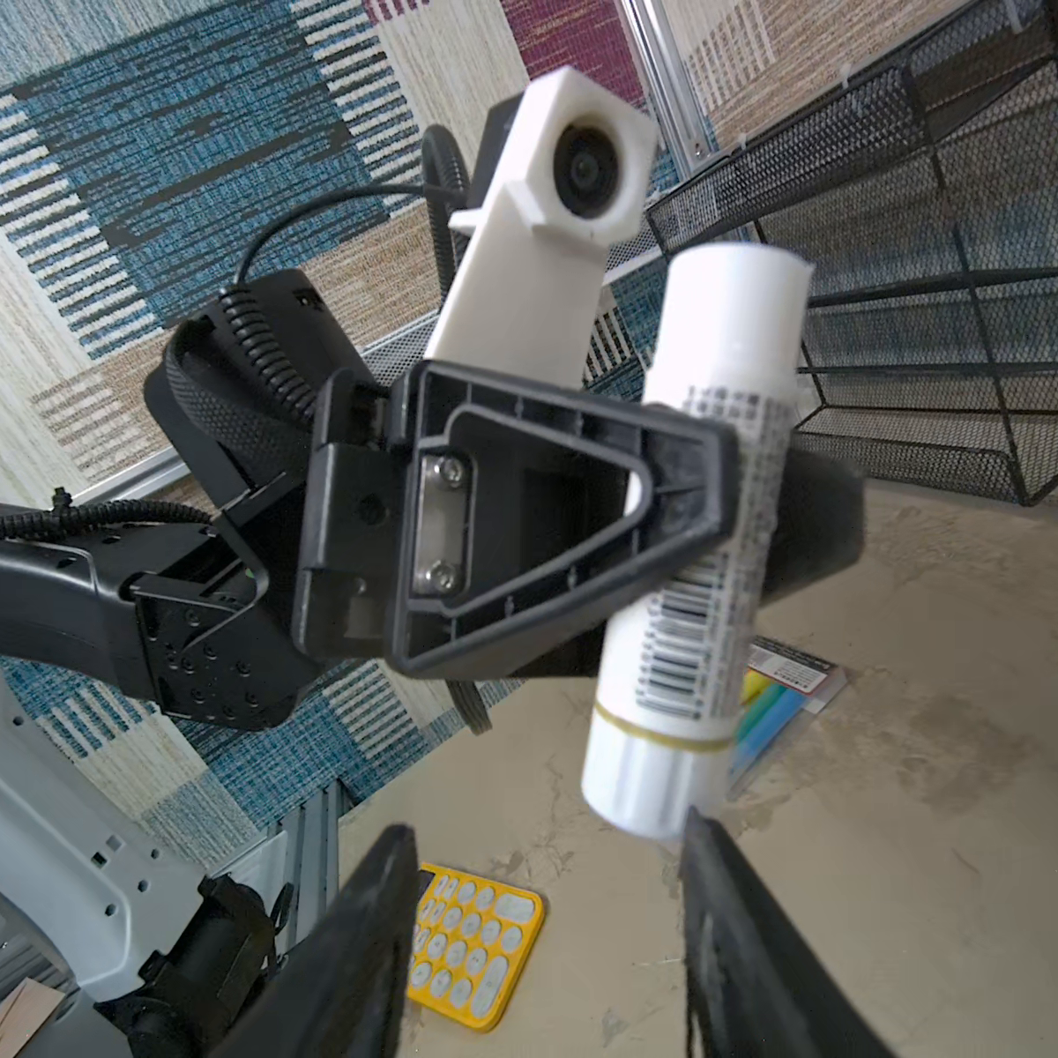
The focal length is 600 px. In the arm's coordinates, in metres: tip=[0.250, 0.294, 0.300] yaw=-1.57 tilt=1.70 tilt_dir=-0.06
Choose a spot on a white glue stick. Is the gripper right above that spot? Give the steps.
White glue stick: at (683, 650)
Going straight down, the gripper lands: below the image
Gap right in the image ≈ 0.033 m
Gap up in the image ≈ 0.009 m
Image right, in the arm's axes = (cos(yaw), sin(yaw)) = (cos(-1.57), sin(-1.57)) = (0.001, -1.000)
Image up, in the arm's axes = (-sin(yaw), cos(yaw)) = (1.000, 0.001)
Move = gap right × image right + gap up × image up = 0.033 × (0.001, -1.000) + 0.009 × (1.000, 0.001) = (0.009, -0.033) m
New position = tip + move = (0.250, 0.294) + (0.009, -0.033) = (0.259, 0.261) m
Distance to move = √(0.009² + (-0.033)²) = 0.034 m
Lined up (within 0.02 m)? 0.034 ≥ 0.02, so no
